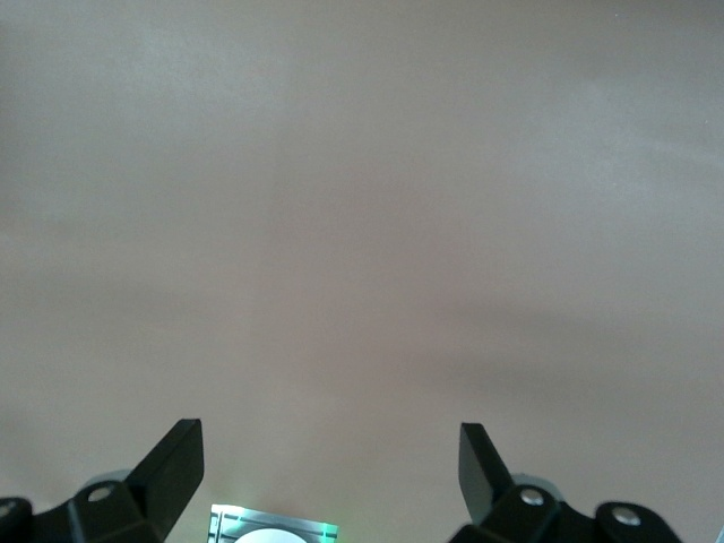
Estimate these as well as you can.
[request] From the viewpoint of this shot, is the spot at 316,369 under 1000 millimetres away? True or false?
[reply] True
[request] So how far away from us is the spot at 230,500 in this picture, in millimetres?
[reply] The distance between the lens and the spot at 230,500 is 660 millimetres.
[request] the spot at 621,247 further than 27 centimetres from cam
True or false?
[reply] True
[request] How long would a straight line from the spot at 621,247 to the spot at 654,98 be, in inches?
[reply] A string stretched from the spot at 621,247 to the spot at 654,98 would measure 7.1 inches.
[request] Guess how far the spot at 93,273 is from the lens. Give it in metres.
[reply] The camera is separated from the spot at 93,273 by 0.581 metres.
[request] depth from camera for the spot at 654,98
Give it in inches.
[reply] Measured from the camera, the spot at 654,98 is 20.5 inches away.
